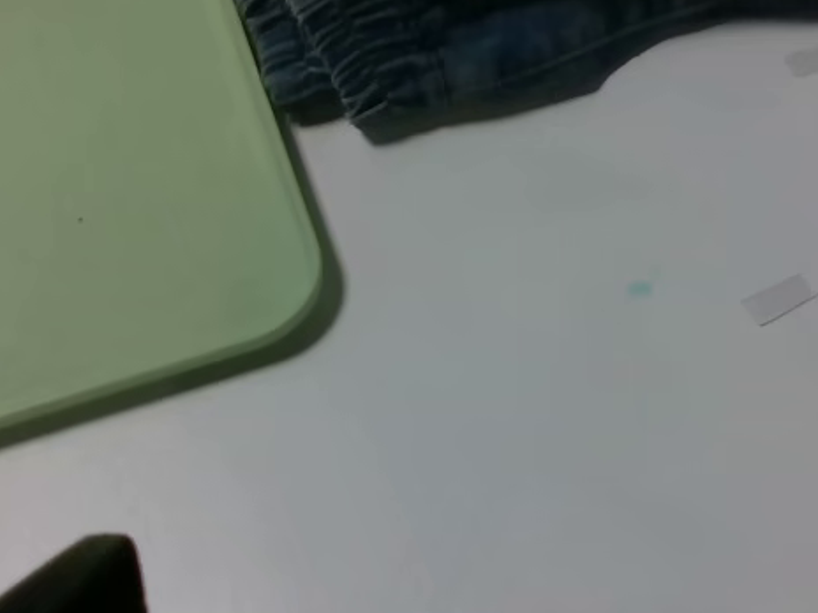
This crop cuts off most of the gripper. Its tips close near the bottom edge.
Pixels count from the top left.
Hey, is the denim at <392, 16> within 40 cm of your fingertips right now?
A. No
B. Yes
B.
